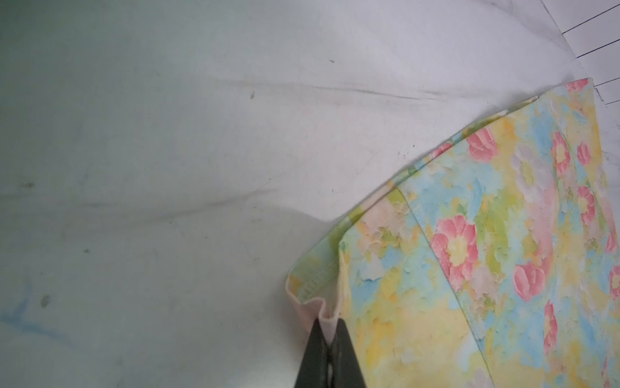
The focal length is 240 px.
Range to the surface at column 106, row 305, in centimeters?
Its depth is about 8.6 centimeters.

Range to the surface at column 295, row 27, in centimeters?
Its depth is about 11.9 centimeters.

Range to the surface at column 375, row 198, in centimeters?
Its depth is about 13.3 centimeters.

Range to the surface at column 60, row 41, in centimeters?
Its depth is about 8.5 centimeters.

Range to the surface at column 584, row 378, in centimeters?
Its depth is about 20.4 centimeters.

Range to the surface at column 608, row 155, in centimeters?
Its depth is about 30.2 centimeters.

